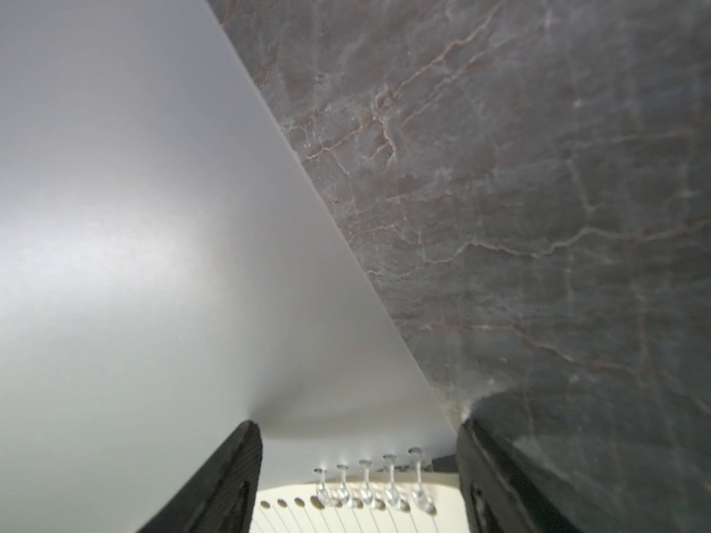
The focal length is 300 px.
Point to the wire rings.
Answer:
(366, 480)

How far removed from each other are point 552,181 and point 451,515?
104 mm

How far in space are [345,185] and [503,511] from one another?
0.099m

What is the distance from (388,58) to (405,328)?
0.274 feet

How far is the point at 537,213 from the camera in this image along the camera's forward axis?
0.076 meters

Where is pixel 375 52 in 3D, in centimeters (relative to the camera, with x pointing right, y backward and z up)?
(0.7, -9.8, 6.6)

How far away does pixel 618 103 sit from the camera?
0.064 meters

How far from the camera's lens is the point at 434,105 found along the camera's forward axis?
8.8 centimetres

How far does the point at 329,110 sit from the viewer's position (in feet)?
0.367

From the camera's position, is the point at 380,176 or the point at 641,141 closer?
the point at 641,141

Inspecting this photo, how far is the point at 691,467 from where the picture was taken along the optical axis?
0.064m

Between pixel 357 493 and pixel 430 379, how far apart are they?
56 mm

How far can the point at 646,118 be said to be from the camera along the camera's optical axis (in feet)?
0.202

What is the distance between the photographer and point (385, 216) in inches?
4.09

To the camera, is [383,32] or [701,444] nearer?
[701,444]

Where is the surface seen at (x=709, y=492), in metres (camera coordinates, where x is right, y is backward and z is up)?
(0.076, -0.063, -0.045)

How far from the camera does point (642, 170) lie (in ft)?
0.207

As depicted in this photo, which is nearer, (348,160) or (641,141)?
(641,141)
